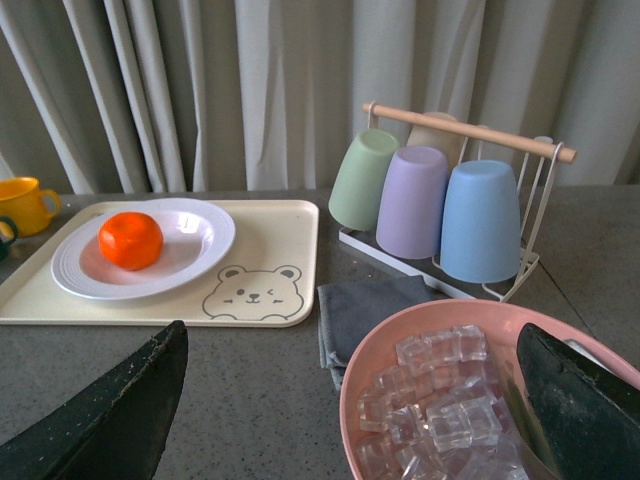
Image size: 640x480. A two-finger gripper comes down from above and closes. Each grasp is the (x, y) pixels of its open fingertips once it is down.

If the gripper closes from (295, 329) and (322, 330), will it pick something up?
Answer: No

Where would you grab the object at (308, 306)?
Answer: [[303, 254], [324, 254]]

